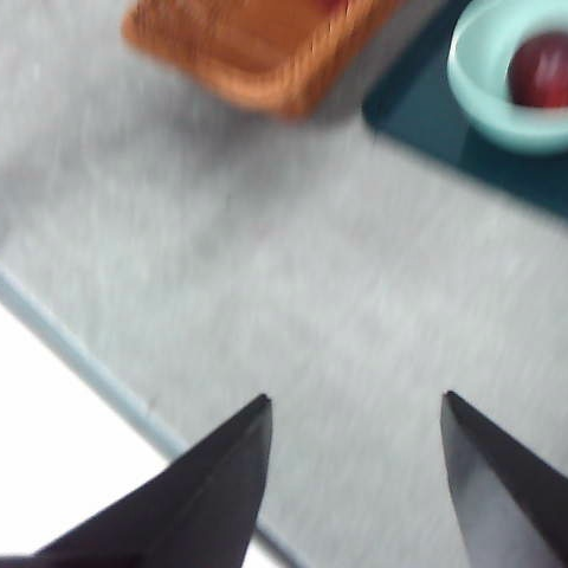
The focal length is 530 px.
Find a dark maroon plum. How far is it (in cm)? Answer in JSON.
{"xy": [554, 69], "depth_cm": 32.5}
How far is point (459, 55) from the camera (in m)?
0.342
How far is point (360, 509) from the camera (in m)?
0.297
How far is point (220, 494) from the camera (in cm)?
8.8
